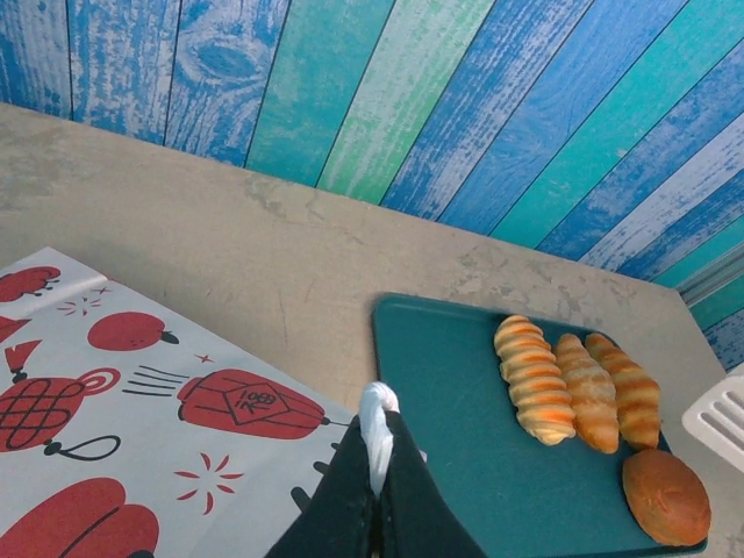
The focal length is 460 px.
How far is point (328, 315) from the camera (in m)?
0.471
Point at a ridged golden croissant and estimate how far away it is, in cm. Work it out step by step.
Position in the image: (587, 380)
Endpoints: (573, 335), (608, 452)
Span in the image = sqrt((608 - 573)**2 + (452 - 335)**2) = 122 px
Real span ~ 13.7 cm
Distance from the camera = focal length * real span / span in the image = 460 * 13.7 / 122 = 51.7 cm
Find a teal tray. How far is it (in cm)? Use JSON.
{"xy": [528, 499], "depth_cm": 43.2}
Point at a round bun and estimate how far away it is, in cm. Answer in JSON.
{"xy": [665, 493], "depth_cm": 45.2}
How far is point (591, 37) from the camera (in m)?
0.490
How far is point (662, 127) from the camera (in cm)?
58.7
